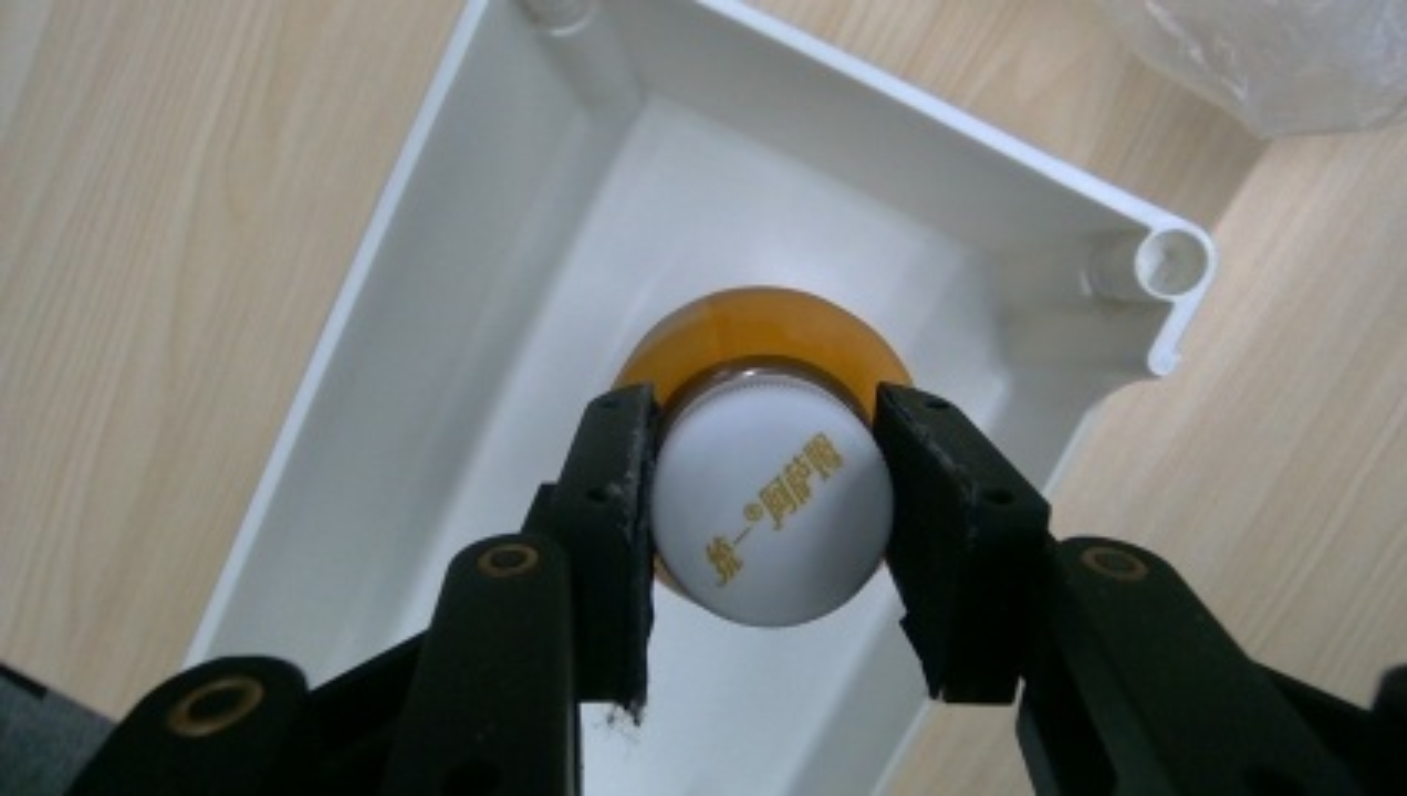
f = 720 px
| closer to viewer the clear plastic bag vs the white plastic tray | clear plastic bag |
